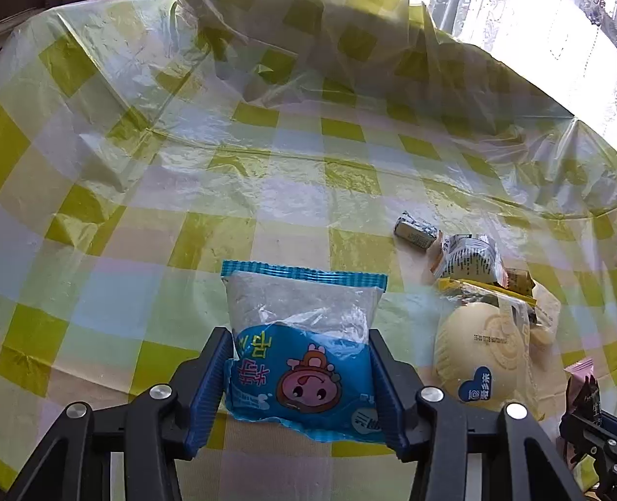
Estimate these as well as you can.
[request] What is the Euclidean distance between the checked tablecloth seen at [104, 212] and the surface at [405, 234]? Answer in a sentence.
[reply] The direct distance between the checked tablecloth seen at [104, 212] and the surface at [405, 234] works out to 25.3cm.
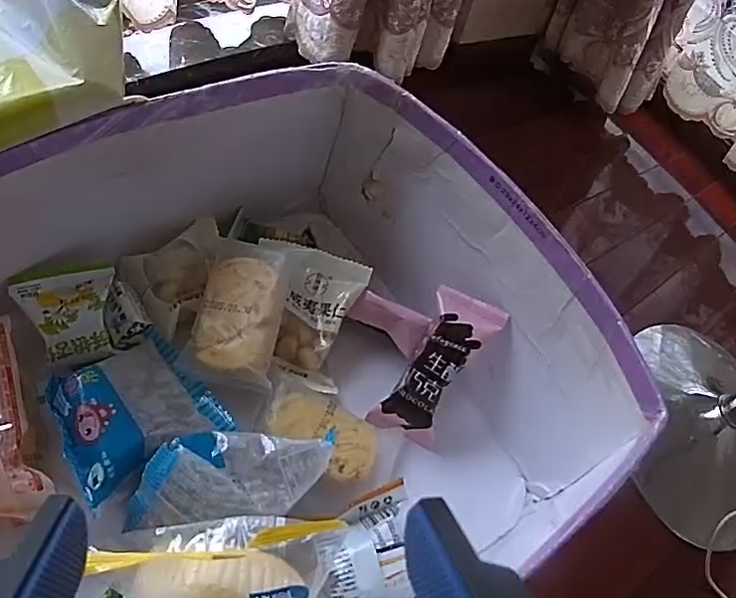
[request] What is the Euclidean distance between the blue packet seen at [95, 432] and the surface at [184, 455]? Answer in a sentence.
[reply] The direct distance between the blue packet seen at [95, 432] and the surface at [184, 455] works out to 5.1cm.
